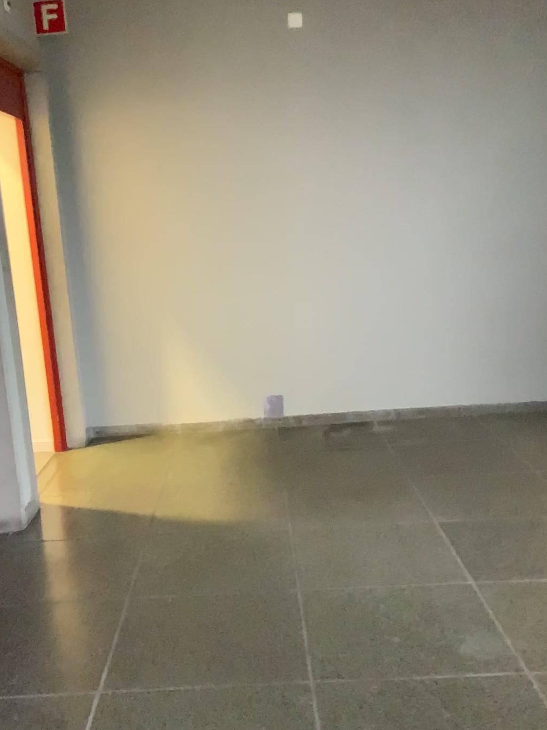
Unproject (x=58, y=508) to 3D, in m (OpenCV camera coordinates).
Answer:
(-1.12, 0.74, 4.36)

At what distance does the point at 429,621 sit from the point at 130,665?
107 cm

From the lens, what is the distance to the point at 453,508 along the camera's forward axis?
4155 millimetres

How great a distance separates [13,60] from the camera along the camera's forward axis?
493cm

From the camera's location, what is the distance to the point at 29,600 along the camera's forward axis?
3323 mm

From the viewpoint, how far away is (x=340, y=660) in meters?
2.79

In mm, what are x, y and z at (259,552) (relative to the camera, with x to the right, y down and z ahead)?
(-60, 827, 3726)

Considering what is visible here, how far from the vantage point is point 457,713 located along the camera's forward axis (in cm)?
247

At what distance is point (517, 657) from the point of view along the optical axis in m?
2.76

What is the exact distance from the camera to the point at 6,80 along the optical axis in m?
4.88

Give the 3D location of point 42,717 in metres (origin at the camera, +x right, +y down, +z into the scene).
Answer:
(-0.70, 1.07, 2.52)

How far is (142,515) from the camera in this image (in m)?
4.21

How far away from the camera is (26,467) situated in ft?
13.9
